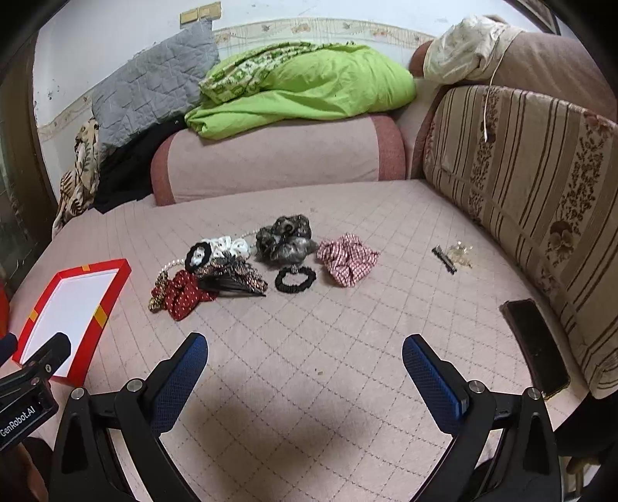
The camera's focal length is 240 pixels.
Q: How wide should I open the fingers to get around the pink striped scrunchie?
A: I'd estimate 8.1cm.
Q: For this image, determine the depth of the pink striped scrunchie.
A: Its depth is about 32.6cm.
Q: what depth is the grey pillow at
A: Maybe 51.7cm.
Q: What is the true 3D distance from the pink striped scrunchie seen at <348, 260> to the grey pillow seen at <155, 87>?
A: ~85.6cm
